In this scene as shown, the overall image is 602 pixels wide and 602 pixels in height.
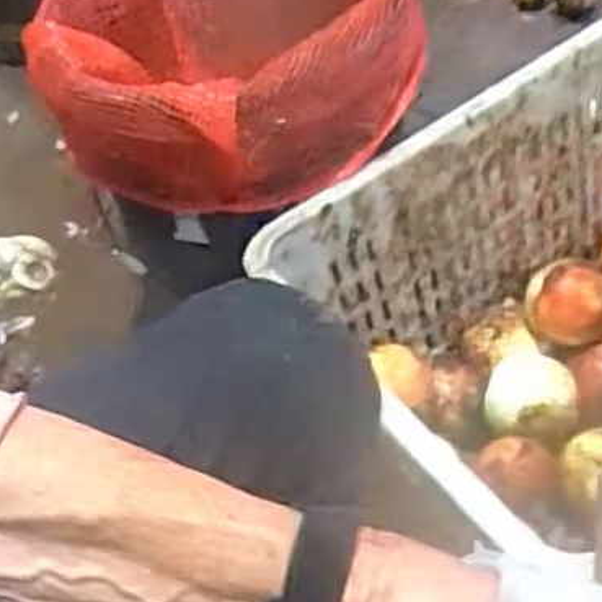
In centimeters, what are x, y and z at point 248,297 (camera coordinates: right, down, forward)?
(-2.3, -0.2, 41.3)

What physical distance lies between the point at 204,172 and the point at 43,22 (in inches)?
7.40

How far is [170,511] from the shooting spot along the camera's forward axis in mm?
310

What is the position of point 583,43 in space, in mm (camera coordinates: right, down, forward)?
(235, -215, 762)

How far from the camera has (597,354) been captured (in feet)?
2.595

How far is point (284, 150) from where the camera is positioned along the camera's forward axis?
2.254 ft

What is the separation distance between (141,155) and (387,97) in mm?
196

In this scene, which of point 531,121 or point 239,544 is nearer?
point 239,544

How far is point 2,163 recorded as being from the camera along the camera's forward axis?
4.571 ft

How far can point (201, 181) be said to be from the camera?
0.706 metres

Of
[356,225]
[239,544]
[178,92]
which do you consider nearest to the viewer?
[239,544]

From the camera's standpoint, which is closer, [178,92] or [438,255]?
[178,92]

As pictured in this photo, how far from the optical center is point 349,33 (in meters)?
0.691

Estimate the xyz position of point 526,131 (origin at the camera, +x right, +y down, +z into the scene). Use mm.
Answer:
(191, -144, 780)

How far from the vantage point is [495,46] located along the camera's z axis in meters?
1.465

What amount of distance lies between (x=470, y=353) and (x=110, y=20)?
426 mm

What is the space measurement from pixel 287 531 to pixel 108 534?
0.198ft

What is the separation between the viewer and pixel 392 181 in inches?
28.44

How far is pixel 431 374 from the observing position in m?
0.813

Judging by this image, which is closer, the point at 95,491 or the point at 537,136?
the point at 95,491

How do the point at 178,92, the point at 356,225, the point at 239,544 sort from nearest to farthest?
the point at 239,544
the point at 178,92
the point at 356,225

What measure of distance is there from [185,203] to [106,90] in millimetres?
109

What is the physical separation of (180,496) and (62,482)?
40 mm
